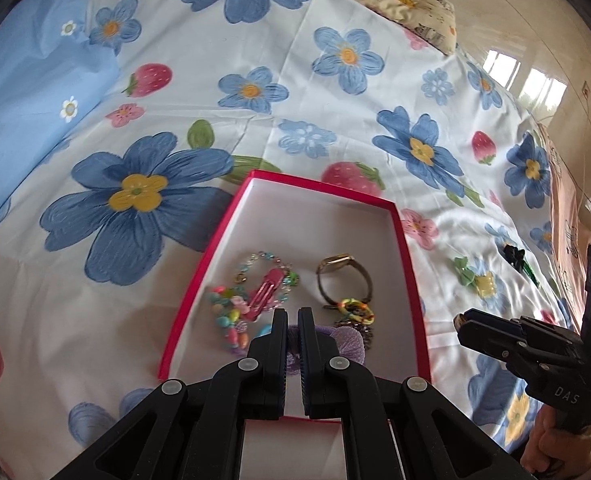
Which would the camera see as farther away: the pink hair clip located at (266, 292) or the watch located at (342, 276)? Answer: the watch
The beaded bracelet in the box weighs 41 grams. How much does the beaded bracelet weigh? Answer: The beaded bracelet weighs 41 grams.
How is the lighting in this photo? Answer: Soft and fairly dim indoors
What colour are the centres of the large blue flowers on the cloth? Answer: The centres of the large blue flowers are yellow.
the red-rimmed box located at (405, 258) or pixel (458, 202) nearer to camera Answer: the red-rimmed box located at (405, 258)
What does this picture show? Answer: A black gripper reaches over a shallow open box of small accessories on a flower-patterned cloth, with a hand and another black device at the right.
